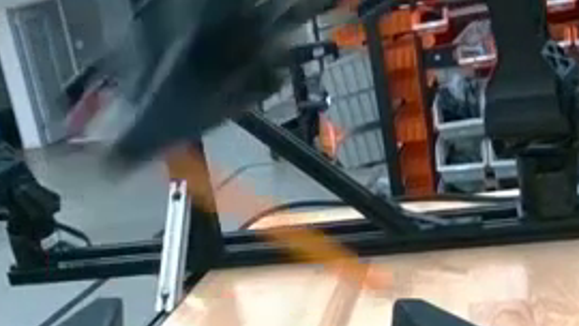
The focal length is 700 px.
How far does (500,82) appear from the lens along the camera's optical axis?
661 millimetres

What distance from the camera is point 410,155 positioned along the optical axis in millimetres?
2626

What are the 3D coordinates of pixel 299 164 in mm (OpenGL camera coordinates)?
(7, -2, -722)

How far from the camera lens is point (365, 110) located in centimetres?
277.6

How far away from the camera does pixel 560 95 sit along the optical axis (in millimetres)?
656

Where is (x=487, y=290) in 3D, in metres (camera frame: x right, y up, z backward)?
(0.162, -0.107, -0.598)

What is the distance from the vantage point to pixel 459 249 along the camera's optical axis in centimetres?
69.5

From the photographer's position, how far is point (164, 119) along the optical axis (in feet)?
0.897

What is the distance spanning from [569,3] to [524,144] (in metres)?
1.626

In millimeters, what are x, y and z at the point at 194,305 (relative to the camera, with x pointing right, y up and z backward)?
(-96, -142, -676)

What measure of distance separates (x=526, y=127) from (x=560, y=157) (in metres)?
0.048

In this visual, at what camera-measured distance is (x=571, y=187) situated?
682 millimetres

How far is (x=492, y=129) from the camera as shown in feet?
2.245

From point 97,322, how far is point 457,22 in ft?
8.074

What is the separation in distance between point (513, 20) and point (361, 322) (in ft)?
0.967

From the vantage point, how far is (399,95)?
2.599m

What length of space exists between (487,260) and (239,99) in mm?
434
